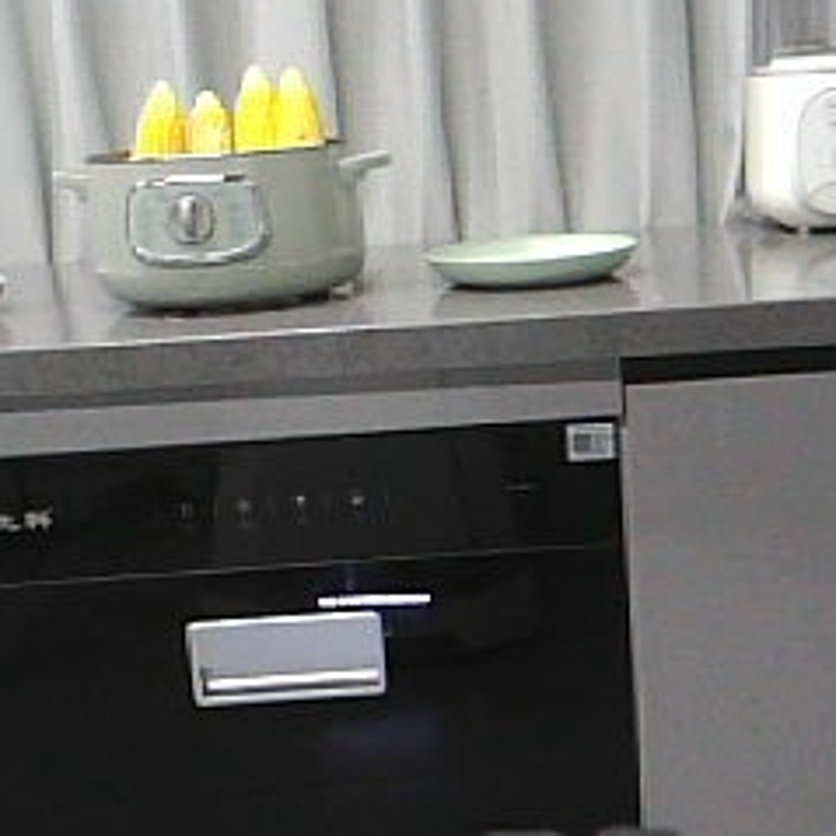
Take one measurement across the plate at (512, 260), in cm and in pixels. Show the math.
Real span: about 17.7 cm
Edges: (428, 260), (624, 260)
Span in pixels = 624 - 428 = 196 px
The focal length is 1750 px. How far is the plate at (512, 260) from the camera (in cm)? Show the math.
Depth = focal length * real span / span in pixels = 1750 * 17.7 / 196 = 158.0 cm
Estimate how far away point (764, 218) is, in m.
1.96
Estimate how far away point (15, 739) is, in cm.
148.3
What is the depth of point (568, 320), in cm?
138.8
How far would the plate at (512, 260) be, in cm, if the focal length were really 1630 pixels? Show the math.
Depth = focal length * real span / span in pixels = 1630 * 17.7 / 196 = 147.2 cm
